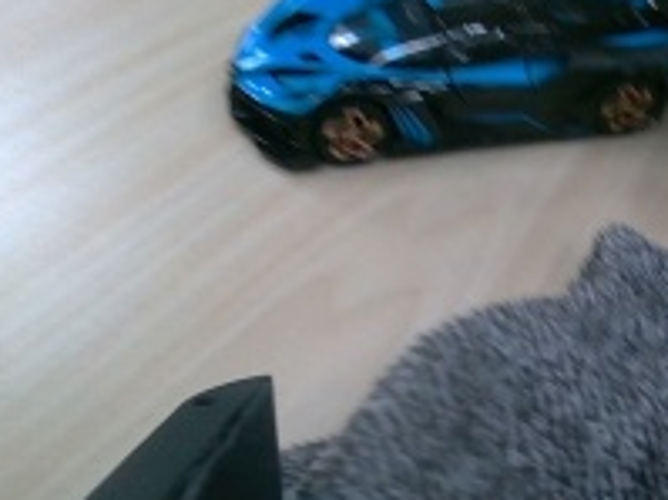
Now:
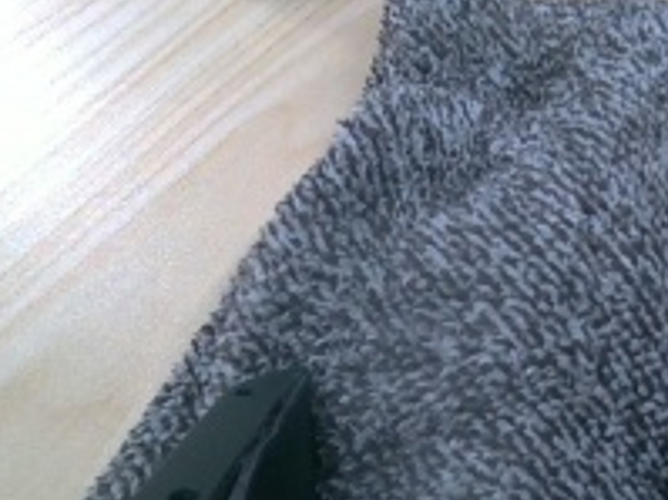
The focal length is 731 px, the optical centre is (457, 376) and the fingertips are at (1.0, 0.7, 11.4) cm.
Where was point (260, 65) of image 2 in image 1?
[306, 241]
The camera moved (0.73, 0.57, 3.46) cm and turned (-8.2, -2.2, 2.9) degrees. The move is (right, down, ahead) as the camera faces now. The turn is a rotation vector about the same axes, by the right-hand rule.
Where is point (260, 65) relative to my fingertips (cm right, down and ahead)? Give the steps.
Match in image 1: (306, 241)
Lens distortion: small
Corrected for the turn = (306, 241) rotated by (8.2, 2.2, -2.9) degrees = (321, 138)
Disparity in y = 138 - 65 = 73 px
Pixels from centre = 138 - 376 = -238 px
Depth = (focal length × move down - pixels from centre × move ahead) / disparity = (731 × 0.57 - (-238) × 3.46) / 73 = (416.67 - (-823.48)) / 73 = 1240.15 / 73 = 17.0 cm
Right of the camera = (x - centre x) × depth / focal length = (260 - 457) × 17.0 / 731 = -4.6 cm
Down from the camera = (y - centre y) × depth / focal length = (65 - 376) × 17.0 / 731 = -7.2 cm
Offset = (right, down, depth) - fingertips = (-4.6, -7.2, 17.0) - (1.0, 0.7, 11.4) = (-5.6, -7.9, 5.6) cm
Between the fingers? no
